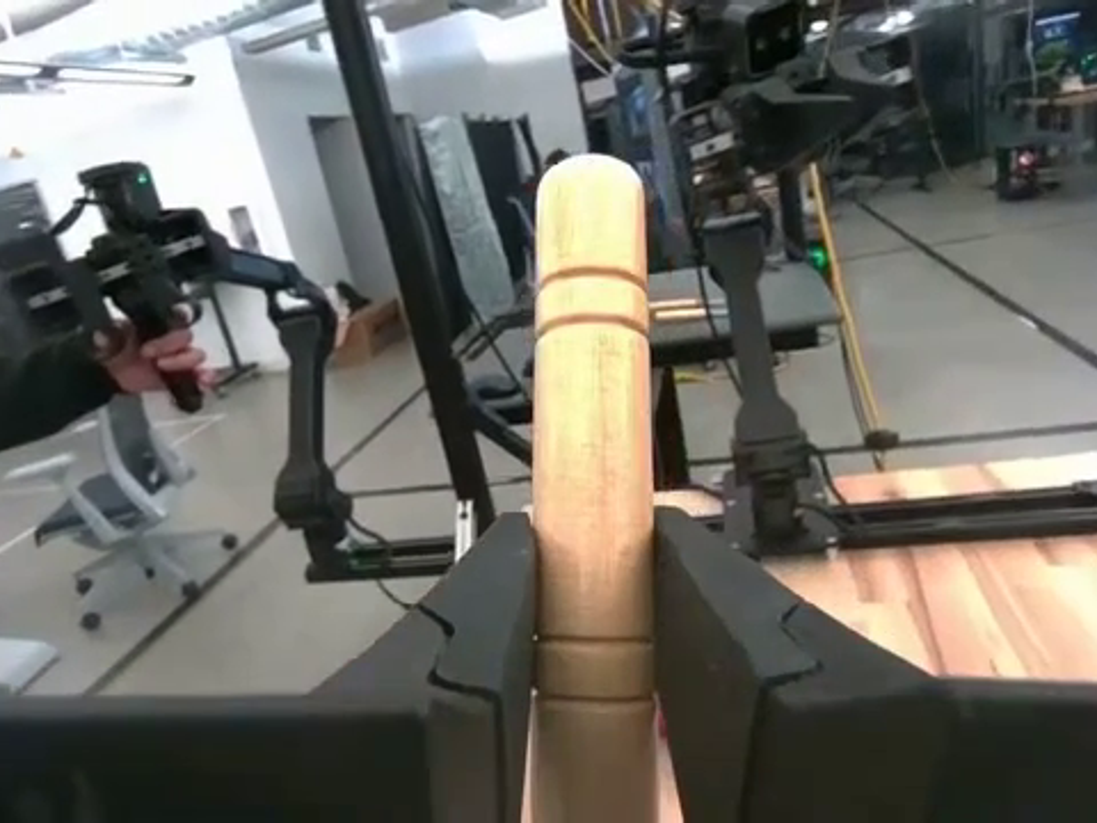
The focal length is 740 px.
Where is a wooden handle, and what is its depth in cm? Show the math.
Location: (595, 762)
Edge pixels: (534, 490), (650, 488)
Size in the image = √((650 − 534)² + (490 − 488)²) = 116 px
Actual size ≈ 1.5 cm
Distance = focal length × actual size ÷ size in the image = 740 × 1.5 ÷ 116 = 9.6 cm
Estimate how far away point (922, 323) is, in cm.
406.9
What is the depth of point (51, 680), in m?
2.538
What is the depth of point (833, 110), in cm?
45.5
